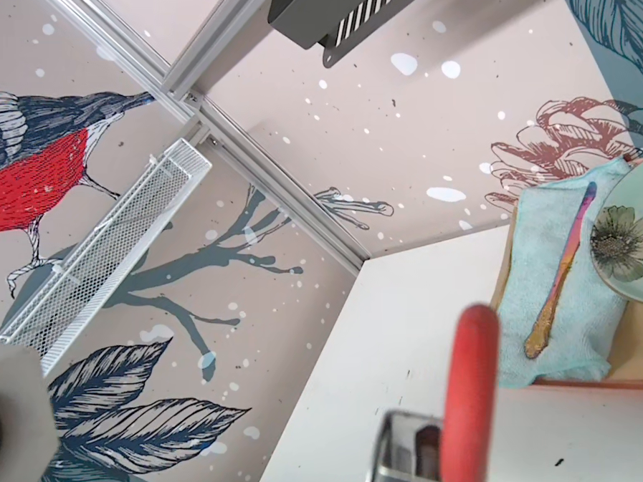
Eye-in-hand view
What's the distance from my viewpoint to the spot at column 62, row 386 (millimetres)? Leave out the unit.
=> 692
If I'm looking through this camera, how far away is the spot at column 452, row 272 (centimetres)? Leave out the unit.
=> 67
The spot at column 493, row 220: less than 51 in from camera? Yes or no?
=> Yes.
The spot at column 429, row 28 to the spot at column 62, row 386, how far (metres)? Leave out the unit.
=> 0.63
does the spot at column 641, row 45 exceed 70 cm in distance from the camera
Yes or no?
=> No.
